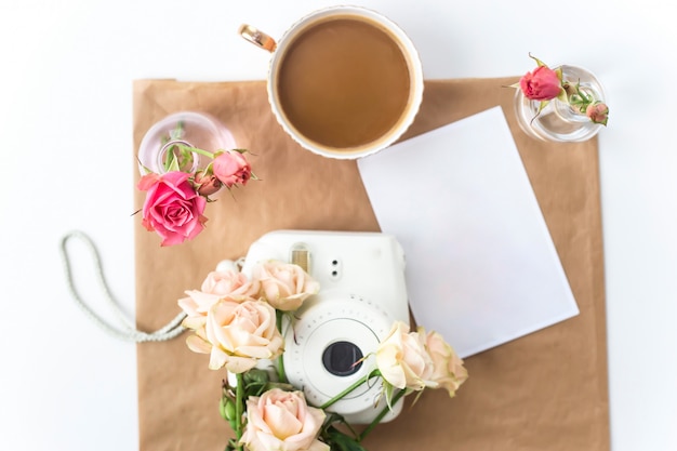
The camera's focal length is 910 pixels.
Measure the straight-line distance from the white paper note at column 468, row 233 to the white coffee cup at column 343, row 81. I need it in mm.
Looks like 132mm.
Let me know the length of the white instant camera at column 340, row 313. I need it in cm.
My estimate is 11.3cm.
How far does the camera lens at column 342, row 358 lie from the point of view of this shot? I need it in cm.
Depth: 54.0cm.
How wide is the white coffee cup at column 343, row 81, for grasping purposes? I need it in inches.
About 3.8in, judging by the image.
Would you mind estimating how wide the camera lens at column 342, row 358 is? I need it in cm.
I'd put it at 2.2cm.
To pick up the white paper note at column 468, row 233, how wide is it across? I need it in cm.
Something like 9.4cm.
